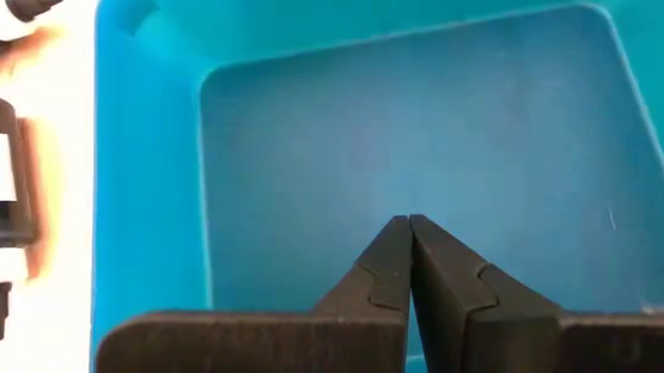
L/R offset from the gripper to the bottle at (10, 227) (mm) ... left by 183
the white label at (0, 157) lateral offset from the fingertips (mm) ... left by 195
remaining gripper advance to the white label at (0, 157) (mm) ... 81
the bottle at (10, 227) axial distance ahead of gripper (mm) ... 63
